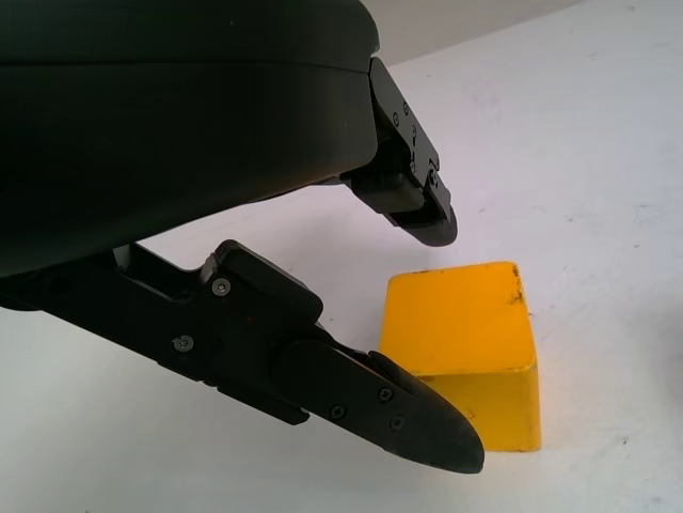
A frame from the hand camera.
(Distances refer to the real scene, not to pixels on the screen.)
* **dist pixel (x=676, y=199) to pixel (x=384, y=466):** 0.18 m
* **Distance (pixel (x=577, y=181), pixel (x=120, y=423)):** 0.26 m
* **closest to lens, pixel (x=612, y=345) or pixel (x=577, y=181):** pixel (x=612, y=345)
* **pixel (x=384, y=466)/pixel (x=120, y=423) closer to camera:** pixel (x=384, y=466)
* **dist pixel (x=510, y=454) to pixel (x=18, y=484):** 0.22 m
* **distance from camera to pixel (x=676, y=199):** 0.19 m
